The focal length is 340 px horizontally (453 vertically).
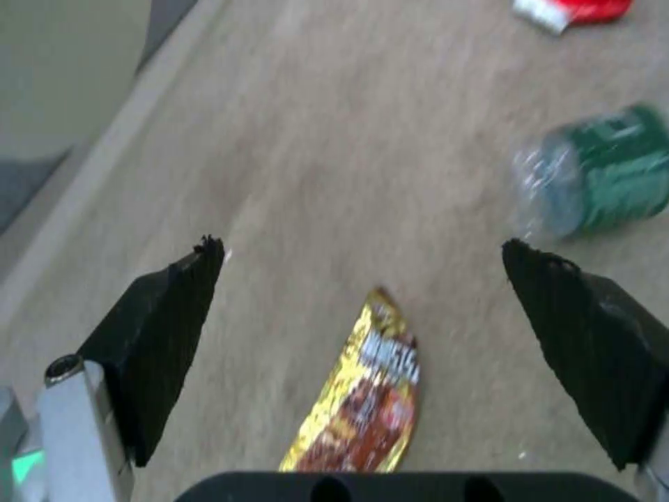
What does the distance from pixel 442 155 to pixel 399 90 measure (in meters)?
0.101

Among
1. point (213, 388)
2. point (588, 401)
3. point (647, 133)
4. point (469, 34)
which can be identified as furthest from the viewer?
point (469, 34)

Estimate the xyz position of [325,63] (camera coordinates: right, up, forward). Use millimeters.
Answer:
(-14, 205, 486)

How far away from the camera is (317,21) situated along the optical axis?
54.2 cm

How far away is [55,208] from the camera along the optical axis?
618 mm

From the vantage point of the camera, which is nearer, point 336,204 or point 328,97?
point 336,204

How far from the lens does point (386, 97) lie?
40.9 centimetres

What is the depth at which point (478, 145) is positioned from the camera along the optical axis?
0.333 metres

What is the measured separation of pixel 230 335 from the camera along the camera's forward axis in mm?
358

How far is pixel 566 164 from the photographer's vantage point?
0.230m

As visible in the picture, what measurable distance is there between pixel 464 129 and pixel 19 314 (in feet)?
2.169

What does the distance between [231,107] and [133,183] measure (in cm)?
19.0

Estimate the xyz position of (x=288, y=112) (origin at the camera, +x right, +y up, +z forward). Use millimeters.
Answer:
(-66, 147, 472)

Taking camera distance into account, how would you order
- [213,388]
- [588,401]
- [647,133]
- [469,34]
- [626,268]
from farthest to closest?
[469,34] > [213,388] > [626,268] > [647,133] > [588,401]

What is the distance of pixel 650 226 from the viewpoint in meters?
0.250

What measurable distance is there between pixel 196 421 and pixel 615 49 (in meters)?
0.483

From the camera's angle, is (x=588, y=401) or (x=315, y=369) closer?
(x=588, y=401)

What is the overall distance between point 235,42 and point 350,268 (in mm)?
459

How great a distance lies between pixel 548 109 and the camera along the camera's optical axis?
0.320 metres

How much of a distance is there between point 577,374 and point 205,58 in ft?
2.292

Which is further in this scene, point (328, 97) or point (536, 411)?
point (328, 97)

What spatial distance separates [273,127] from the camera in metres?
0.470

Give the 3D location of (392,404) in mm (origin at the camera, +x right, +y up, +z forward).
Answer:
(44, -87, 258)
